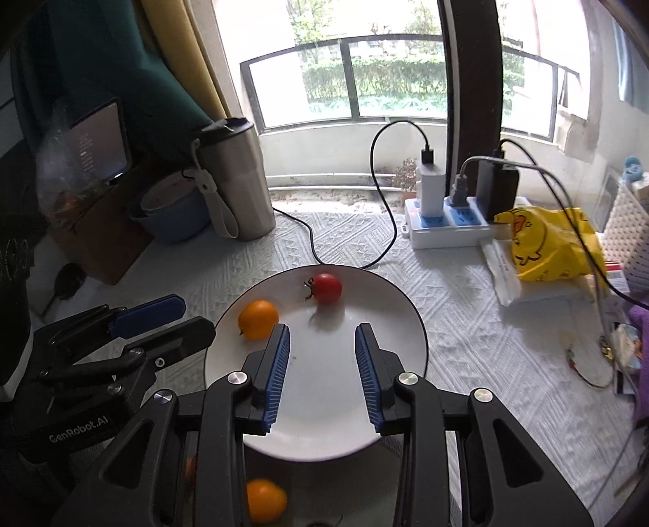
Q: Pick the nearer of the white plate located at (325, 385) and the red cherry tomato located at (326, 287).
A: It's the white plate.
Q: i need the depth for the orange fruit located at (258, 319)
A: Estimated at 8.1in.
Q: Say whether the steel tumbler located at (239, 179) is located less than 26in from the camera that shot this.
A: Yes
Q: Tell me the distance between the camera and the power strip located at (449, 225).
A: The camera is 10.2in from the power strip located at (449, 225).
Q: Depth of pixel (318, 58) minus depth of pixel (251, 141)?
A: 40.5in.
Q: Could you estimate how far pixel (506, 122) is from the camera?
A: About 49.7in.
Q: which is nearer, pixel (352, 124) or the blue bowl located at (172, 212)
A: The blue bowl located at (172, 212), I think.
Q: Who's closer to the camera, pixel (162, 177) or pixel (514, 329)?
A: That would be pixel (514, 329).
